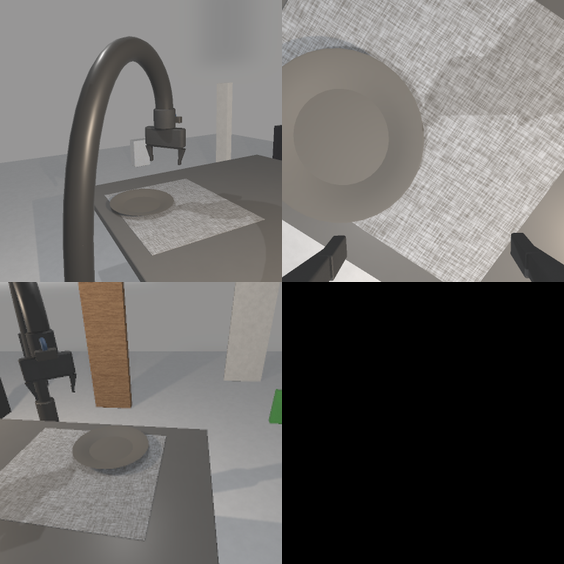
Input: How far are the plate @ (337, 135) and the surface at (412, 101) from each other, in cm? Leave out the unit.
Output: 13.0
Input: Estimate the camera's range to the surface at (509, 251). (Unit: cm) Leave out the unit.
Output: 34.8
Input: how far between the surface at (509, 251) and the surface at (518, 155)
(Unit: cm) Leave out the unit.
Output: 15.7
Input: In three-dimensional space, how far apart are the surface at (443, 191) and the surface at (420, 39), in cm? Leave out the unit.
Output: 23.4
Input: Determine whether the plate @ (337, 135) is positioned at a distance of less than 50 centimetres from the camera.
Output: Yes.
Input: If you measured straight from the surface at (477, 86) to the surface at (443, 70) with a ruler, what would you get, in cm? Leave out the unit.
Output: 5.7
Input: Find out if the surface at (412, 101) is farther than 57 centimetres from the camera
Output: No.
